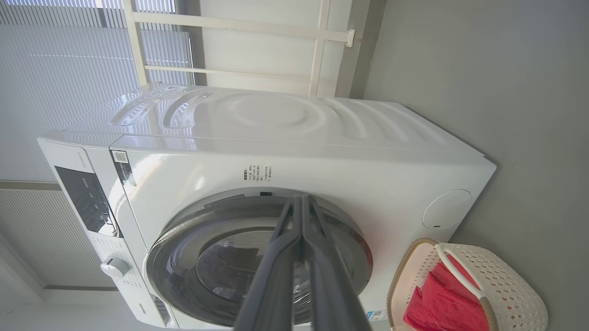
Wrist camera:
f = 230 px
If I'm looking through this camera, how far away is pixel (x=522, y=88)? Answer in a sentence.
Relative to the camera, pixel (x=522, y=88) sits at a depth of 0.375 m.
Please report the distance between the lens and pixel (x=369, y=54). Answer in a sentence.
Pixel (x=369, y=54) has a depth from the camera of 0.973 m.
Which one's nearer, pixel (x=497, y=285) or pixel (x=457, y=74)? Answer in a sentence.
Depth-wise, of pixel (x=497, y=285) and pixel (x=457, y=74), the nearer is pixel (x=497, y=285).
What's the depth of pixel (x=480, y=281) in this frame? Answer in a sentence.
The distance from the camera to pixel (x=480, y=281) is 0.290 m.
